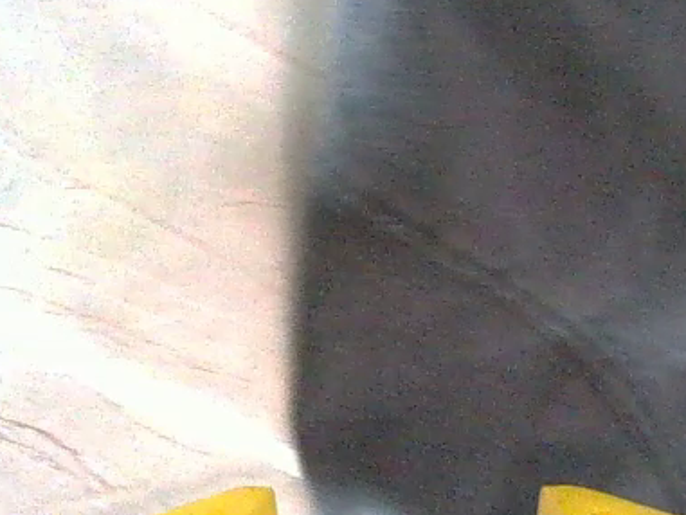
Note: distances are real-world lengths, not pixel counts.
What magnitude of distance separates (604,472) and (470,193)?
96mm

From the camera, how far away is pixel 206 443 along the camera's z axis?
15.7cm

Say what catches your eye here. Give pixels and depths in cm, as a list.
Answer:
- t-shirt [627,272]: 17.3 cm

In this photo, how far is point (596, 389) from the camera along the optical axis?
18.6 centimetres

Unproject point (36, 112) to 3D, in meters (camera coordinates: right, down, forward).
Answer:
(-0.050, -0.024, 0.121)

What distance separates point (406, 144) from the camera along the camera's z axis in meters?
0.145

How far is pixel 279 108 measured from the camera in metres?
0.134

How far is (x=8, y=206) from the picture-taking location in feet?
0.412

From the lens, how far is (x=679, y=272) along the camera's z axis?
17.5cm

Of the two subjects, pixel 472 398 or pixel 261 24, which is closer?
pixel 261 24

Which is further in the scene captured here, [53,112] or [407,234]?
[407,234]

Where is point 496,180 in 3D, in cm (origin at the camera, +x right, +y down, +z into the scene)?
(3.4, -1.7, 15.6)

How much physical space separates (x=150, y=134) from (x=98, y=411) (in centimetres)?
5.7

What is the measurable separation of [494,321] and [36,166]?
0.344 feet

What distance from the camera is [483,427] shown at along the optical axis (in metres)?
0.180

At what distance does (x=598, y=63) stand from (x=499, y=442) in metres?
0.097

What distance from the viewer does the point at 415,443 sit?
0.174 metres

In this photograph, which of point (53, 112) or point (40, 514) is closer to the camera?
point (53, 112)
